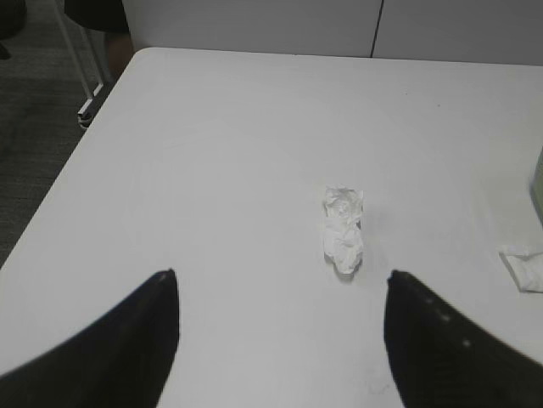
(1) how much further is pixel (331,26) than pixel (208,282) from the cam
Use cm.
Solution: 24.6
(2) Find a crumpled white tissue and give the pixel. (Use "none" if it's out of view.)
Solution: (342,229)
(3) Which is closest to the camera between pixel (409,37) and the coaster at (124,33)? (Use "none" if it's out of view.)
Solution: none
(4) I need to know which is nearer the camera, pixel (534,342) or pixel (58,75).
Solution: pixel (534,342)
